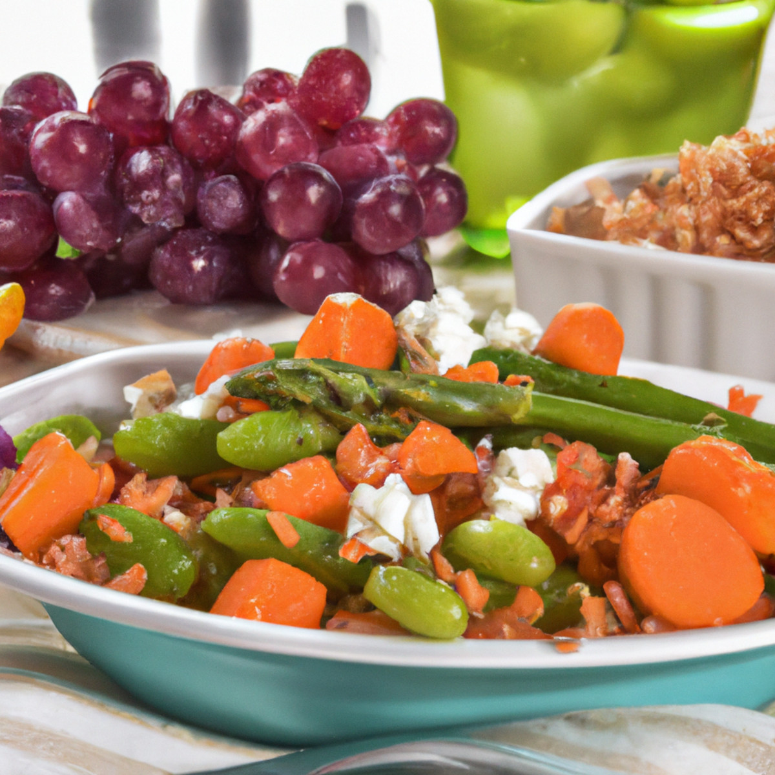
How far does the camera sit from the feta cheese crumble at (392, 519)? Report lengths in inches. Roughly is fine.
About 9 in.
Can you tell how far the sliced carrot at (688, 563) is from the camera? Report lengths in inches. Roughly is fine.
Maybe 9 in.
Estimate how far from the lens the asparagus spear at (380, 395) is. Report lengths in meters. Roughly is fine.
Estimated at 0.25 m.
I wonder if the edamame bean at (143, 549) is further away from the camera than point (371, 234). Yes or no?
No
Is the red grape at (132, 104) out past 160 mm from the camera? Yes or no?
Yes
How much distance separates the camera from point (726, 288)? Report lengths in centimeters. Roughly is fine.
It's about 36 cm away.
